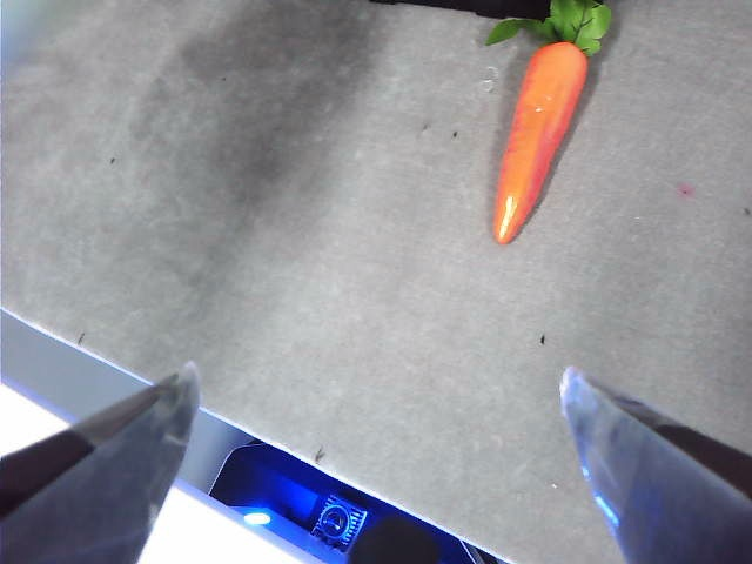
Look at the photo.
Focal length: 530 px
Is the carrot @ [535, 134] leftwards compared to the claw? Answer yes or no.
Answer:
No
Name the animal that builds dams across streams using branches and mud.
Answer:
The beaver.
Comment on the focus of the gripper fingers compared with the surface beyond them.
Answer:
The fingers are blurrier than the surface.
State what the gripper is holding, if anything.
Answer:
Nothing; it is open and empty.
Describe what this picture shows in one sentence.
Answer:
An orange carrot with green leaves lies on a grey, speckled surface, with two gripper fingers at the sides and a blue-lit area at the bottom.
